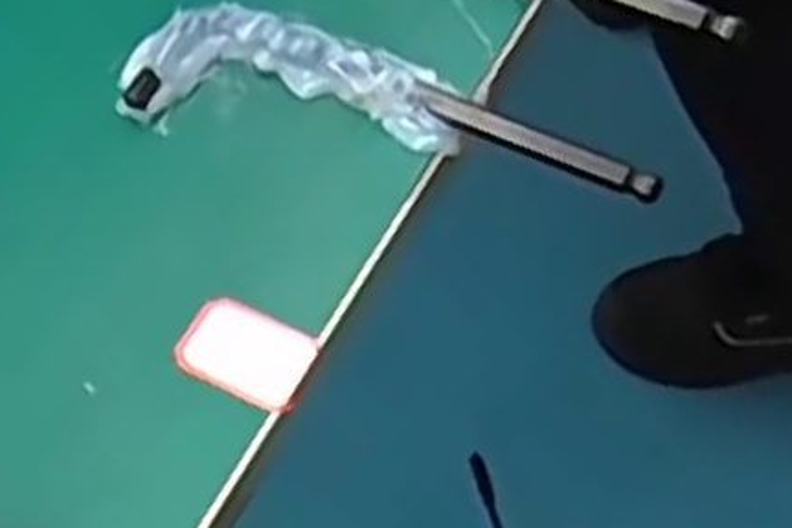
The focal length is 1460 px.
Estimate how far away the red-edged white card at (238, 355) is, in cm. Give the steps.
Opposite edges: (189, 323), (304, 380)
True size across the view ≈ 3.5 cm
Size in pixels = √((304 - 189)² + (380 - 323)²) = 128 px
Distance from the camera = focal length · true size / size in pixels = 1460 · 3.5 / 128 = 39.9 cm
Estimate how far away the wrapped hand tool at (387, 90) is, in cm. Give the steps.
Opposite edges: (119, 93), (659, 177)
True size across the view ≈ 16.2 cm
Size in pixels = √((659 - 119)² + (177 - 93)²) = 546 px
Distance from the camera = focal length · true size / size in pixels = 1460 · 16.2 / 546 = 43.3 cm
